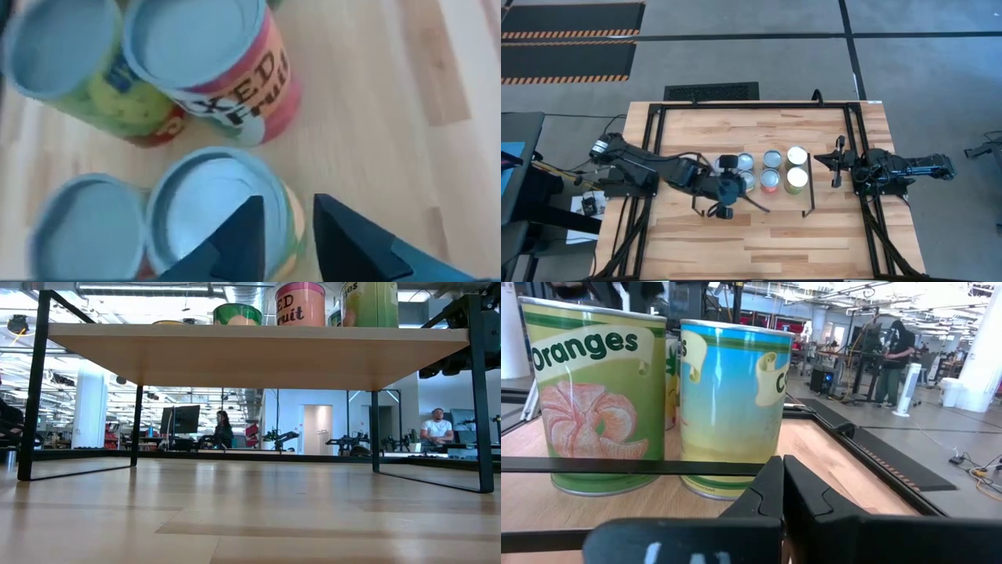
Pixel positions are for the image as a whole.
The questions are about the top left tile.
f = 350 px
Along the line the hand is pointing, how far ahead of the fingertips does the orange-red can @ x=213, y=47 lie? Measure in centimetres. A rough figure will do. ~5cm
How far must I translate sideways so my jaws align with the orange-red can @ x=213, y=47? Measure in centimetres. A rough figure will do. left: 3cm
